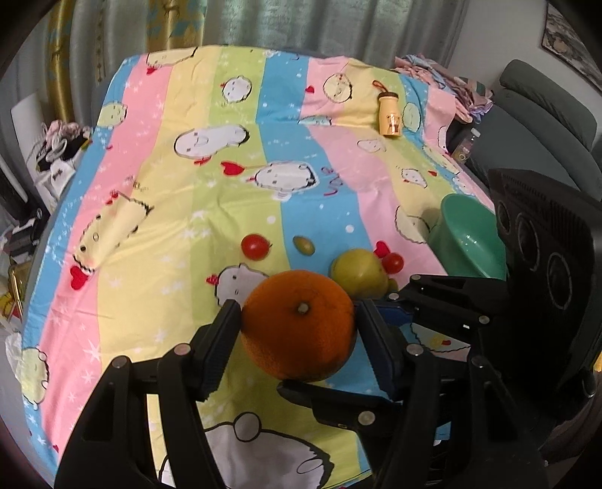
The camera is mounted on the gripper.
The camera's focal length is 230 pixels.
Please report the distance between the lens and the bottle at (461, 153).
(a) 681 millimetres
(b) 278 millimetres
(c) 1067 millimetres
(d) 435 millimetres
a
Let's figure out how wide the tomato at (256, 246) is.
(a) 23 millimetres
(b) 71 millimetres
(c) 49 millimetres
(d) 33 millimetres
d
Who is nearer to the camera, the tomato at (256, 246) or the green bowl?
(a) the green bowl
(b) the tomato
b
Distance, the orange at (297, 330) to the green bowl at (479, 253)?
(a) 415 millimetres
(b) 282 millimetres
a
